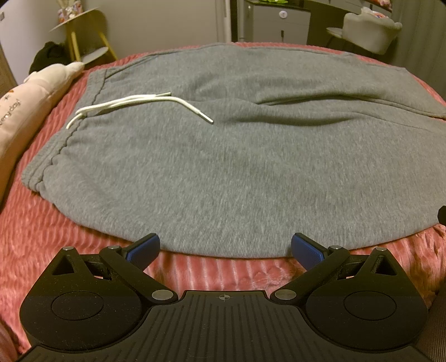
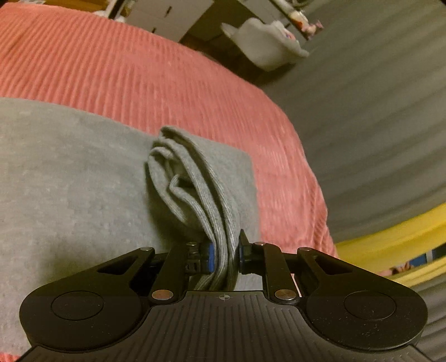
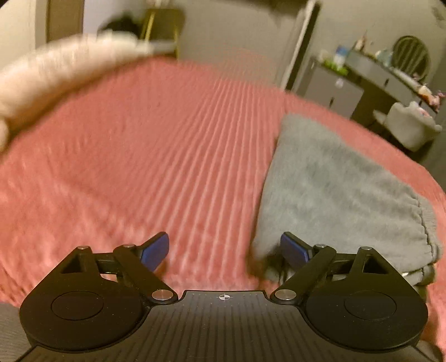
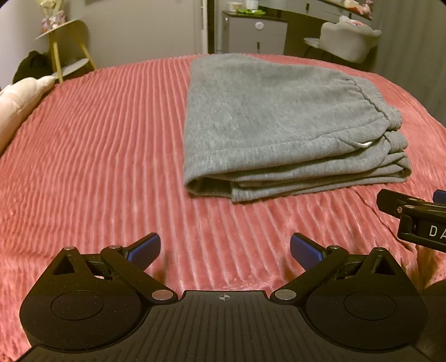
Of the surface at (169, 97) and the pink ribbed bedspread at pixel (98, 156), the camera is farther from the surface at (169, 97).
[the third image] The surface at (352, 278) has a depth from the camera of 6.3 cm.
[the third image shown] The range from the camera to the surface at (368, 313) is 4.5 cm.
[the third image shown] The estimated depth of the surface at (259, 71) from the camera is 166.2 cm.
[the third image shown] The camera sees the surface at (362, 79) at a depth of 119.4 cm.
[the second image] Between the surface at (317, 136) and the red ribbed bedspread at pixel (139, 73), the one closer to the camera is the red ribbed bedspread at pixel (139, 73).
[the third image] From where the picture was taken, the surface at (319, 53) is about 138.2 cm away.
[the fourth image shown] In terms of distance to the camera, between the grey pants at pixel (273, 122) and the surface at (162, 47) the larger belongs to the surface at (162, 47).
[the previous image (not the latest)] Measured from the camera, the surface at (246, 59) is 161.8 cm away.
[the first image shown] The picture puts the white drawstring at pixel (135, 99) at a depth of 30.7 cm.
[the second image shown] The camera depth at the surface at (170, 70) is 33.8 cm.
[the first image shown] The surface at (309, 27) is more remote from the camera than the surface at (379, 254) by 110.6 cm.
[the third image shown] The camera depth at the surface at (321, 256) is 8.8 cm.
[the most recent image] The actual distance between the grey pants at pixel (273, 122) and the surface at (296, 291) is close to 20.0 cm.
